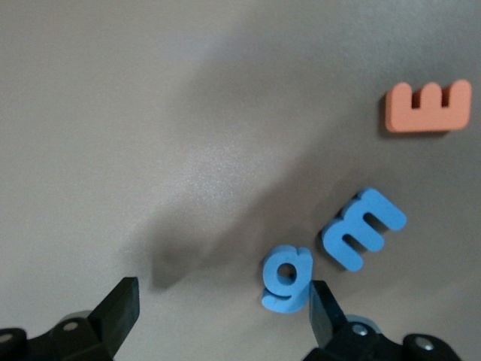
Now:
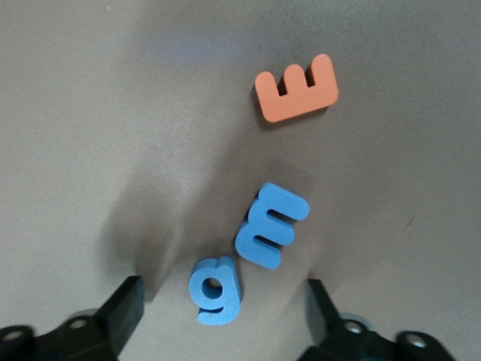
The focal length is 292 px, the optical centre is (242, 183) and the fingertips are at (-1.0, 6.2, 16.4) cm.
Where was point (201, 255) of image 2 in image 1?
[282, 239]
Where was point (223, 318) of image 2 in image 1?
[287, 307]
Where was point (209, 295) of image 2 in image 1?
[281, 280]
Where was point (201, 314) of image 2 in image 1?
[267, 298]
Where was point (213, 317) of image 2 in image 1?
[278, 304]
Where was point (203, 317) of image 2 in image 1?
[268, 300]
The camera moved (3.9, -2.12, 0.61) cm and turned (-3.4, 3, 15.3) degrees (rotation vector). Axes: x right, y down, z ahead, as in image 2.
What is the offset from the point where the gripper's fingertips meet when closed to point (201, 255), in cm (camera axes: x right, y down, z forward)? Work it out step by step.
In image 1: (282, 239)
Lens distortion: small
Without the rotation = (282, 239) rotated by (3.4, -3, -15.3) degrees = (277, 211)
Disparity in x = 277 - 201 = 76 px
Pixels from centre = 277 - 242 = 35 px
Depth = (focal length × move right - pixels from centre × move ahead) / disparity = (292 × 3.9 - 35 × 0.61) / 76 = (1138.8 - 21.35) / 76 = 1117.45 / 76 = 14.7 cm
Right of the camera = (x - centre x) × depth / focal length = (201 - 242) × 14.7 / 292 = -2.1 cm
Down from the camera = (y - centre y) × depth / focal length = (255 - 183) × 14.7 / 292 = 3.6 cm
From the fingertips = (right, down, depth) - fingertips = (-2.1, 3.6, 14.7) - (-1.0, 6.2, 16.4) = (-1.1, -2.6, -1.7) cm
Between the fingers? no
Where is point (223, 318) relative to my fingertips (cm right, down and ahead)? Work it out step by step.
In image 1: (287, 307)
Lens distortion: small
Without the rotation = (287, 307) rotated by (3.4, -3, -15.3) degrees = (299, 273)
Disparity in x = 299 - 223 = 76 px
Pixels from centre = 299 - 242 = 57 px
Depth = (focal length × move right - pixels from centre × move ahead) / disparity = (292 × 3.9 - 57 × 0.61) / 76 = (1138.8 - 34.77) / 76 = 1104.03 / 76 = 14.5 cm
Right of the camera = (x - centre x) × depth / focal length = (223 - 242) × 14.5 / 292 = -0.9 cm
Down from the camera = (y - centre y) × depth / focal length = (318 - 183) × 14.5 / 292 = 6.7 cm
From the fingertips = (right, down, depth) - fingertips = (-0.9, 6.7, 14.5) - (-1.0, 6.2, 16.4) = (0.1, 0.5, -1.9) cm
Between the fingers? yes
